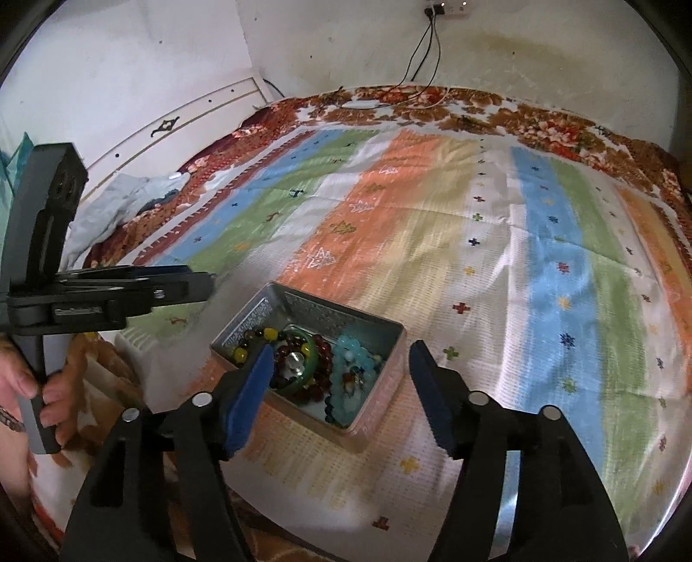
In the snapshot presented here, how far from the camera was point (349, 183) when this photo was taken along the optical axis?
49.0cm

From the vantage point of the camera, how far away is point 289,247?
1.255ft

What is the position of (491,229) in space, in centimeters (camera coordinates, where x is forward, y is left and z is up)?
(34.1, -21.3, 7.8)

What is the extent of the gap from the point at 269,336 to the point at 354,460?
140mm

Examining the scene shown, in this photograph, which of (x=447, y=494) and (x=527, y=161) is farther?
(x=527, y=161)

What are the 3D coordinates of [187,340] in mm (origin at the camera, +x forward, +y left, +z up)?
(285, 196, -71)

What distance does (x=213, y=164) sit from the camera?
2.390 ft

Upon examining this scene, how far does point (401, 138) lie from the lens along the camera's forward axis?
0.615 metres

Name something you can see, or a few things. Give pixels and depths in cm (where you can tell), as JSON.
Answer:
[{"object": "striped cloth", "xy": [432, 215], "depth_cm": 38.3}, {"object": "white headboard", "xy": [172, 125], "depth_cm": 75.8}, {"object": "silver metal tin", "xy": [303, 302], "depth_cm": 24.5}, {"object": "pale blue bead bracelet", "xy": [354, 361]}, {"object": "green bangle", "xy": [303, 381]}]

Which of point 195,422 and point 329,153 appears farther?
point 329,153

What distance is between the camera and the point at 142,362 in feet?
0.792

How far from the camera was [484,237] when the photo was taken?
33.5cm

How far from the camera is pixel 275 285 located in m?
0.248

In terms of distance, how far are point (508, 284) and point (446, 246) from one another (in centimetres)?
10.0

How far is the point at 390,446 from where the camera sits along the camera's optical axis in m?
0.182

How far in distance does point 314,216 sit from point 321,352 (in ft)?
0.827

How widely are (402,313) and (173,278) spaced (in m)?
0.220

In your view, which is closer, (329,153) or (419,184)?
(419,184)
